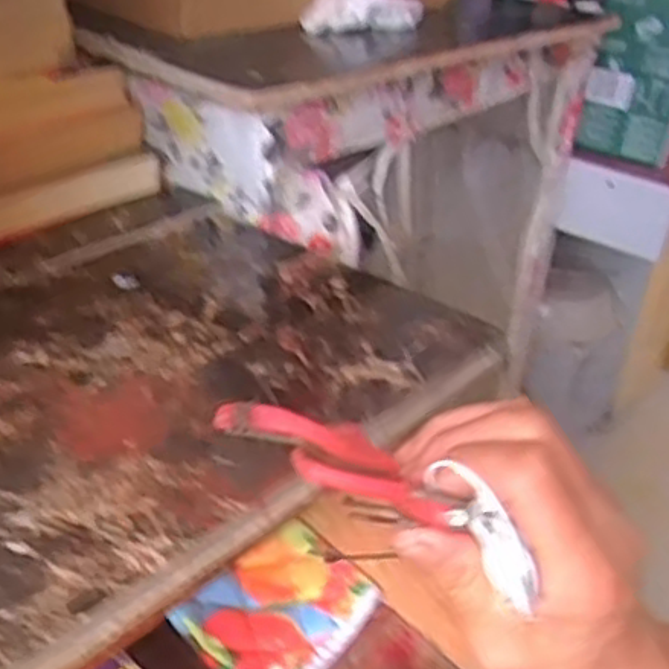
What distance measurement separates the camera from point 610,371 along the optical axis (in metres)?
1.803

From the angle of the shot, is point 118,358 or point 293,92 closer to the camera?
point 118,358

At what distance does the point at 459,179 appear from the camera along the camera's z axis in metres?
0.942

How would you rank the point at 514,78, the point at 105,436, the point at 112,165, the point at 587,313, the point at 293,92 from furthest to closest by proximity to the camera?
the point at 587,313, the point at 514,78, the point at 112,165, the point at 293,92, the point at 105,436

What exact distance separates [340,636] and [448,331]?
0.687ft

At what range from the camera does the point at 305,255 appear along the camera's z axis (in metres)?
0.640

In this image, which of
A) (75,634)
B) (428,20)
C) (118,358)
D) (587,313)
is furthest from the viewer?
(587,313)

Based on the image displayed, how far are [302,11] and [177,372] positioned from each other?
1.352ft

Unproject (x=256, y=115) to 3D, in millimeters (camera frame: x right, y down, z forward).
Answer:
(-57, -159, 649)

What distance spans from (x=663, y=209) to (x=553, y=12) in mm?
280

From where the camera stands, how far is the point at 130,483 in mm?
414

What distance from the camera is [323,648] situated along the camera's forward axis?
56.6cm

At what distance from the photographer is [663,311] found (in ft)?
6.318

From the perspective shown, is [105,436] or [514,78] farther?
[514,78]

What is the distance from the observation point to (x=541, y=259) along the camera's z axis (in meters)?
1.239

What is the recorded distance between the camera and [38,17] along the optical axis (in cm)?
65.5

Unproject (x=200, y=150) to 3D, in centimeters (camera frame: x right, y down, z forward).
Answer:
(-10.7, -14.7, 70.9)

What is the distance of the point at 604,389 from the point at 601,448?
130mm

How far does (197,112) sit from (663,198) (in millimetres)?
674

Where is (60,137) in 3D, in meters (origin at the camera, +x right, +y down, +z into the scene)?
(-0.207, -0.148, 0.671)

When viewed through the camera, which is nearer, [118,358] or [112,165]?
[118,358]

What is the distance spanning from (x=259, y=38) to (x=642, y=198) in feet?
1.935

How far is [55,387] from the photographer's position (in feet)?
1.570
